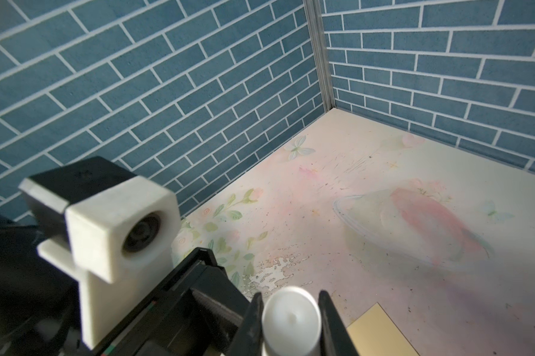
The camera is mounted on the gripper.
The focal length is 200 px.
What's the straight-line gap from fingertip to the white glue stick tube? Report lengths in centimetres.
2.1 centimeters.
